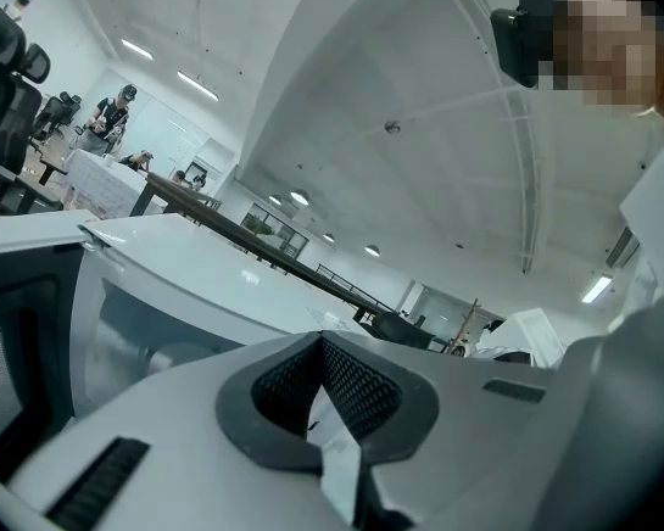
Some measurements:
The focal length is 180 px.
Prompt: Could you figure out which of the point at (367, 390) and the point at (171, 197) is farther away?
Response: The point at (171, 197).

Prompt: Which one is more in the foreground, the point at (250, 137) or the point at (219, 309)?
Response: The point at (219, 309).

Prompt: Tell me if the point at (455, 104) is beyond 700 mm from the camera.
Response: Yes.

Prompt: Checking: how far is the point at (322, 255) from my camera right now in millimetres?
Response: 5386 mm.

